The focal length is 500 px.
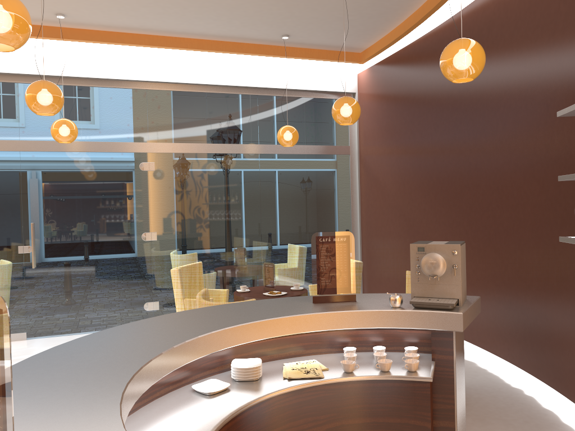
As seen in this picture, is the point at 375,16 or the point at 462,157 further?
the point at 375,16

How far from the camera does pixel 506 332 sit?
4870mm

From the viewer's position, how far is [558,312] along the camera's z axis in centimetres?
401

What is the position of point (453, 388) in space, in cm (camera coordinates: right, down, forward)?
(88, 91, 264)

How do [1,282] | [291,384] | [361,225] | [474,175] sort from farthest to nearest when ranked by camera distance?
[361,225]
[1,282]
[474,175]
[291,384]

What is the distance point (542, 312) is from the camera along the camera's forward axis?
4.26m

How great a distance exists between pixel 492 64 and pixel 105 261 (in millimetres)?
5420

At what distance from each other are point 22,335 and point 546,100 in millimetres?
6658

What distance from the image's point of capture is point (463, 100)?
5.53 meters

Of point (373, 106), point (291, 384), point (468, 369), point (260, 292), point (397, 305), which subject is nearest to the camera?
point (291, 384)

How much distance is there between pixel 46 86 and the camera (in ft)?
13.4

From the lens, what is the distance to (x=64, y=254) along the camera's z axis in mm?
6748

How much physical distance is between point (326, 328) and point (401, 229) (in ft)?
15.0

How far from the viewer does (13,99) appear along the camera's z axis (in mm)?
6537

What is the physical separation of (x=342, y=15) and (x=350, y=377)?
490cm

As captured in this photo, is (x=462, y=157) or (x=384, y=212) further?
(x=384, y=212)

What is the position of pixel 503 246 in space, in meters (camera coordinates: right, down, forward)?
(2.11, 0.30, 4.88)

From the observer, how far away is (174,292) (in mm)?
5685

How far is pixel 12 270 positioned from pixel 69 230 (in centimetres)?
86

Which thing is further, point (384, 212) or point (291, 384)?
point (384, 212)

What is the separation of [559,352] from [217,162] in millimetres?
5078

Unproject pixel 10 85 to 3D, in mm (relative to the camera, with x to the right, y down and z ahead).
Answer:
(-3630, -1703, 6522)

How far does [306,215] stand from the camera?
7916 millimetres
